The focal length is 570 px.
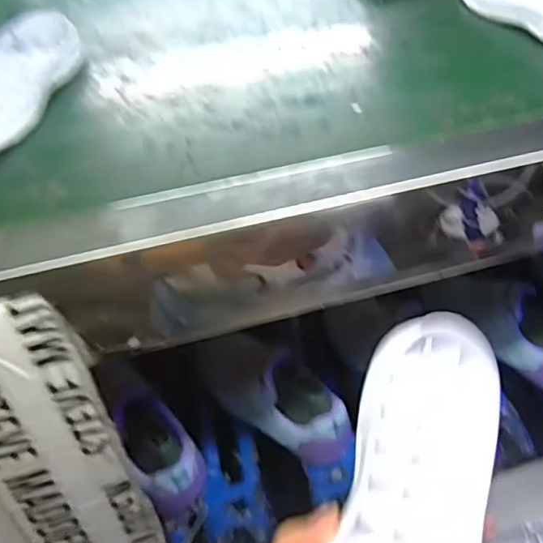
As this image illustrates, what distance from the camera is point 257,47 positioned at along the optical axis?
51.3cm

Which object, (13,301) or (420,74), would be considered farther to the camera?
(420,74)

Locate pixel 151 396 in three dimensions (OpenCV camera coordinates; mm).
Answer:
(-120, 127, 658)

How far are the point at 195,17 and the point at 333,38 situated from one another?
0.159 meters

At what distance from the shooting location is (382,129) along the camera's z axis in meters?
0.390

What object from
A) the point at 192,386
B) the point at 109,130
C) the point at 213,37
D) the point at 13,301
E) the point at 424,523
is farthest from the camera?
the point at 192,386

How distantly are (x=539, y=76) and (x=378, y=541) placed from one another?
351 mm

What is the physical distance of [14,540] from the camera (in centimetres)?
45.0

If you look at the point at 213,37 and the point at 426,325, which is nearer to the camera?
the point at 426,325

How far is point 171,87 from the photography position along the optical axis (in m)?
0.485

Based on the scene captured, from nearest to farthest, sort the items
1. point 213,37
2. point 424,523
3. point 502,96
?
1. point 424,523
2. point 502,96
3. point 213,37

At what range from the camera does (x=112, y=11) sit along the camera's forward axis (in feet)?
2.038

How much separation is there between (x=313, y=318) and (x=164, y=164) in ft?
1.213

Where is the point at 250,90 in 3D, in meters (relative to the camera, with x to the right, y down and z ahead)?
(-0.017, -0.147, 0.458)

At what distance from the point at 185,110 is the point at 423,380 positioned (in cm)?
27.6

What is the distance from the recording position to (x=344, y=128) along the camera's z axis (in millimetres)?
400

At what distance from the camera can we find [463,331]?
0.973ft

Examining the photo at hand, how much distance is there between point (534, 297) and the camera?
1.998 feet

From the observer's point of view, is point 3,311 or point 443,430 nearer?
point 443,430

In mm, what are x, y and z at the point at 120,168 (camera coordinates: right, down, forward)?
(-100, -72, 404)

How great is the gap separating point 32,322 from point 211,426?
38.0cm

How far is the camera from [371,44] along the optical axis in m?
0.494

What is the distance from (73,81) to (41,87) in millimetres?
25
